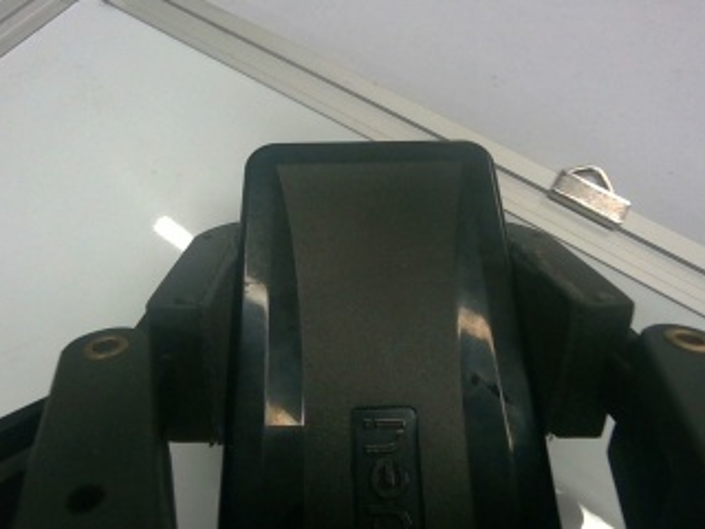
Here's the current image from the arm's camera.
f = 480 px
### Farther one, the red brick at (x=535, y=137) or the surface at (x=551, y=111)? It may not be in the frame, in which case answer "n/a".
n/a

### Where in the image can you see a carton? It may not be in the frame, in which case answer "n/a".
n/a

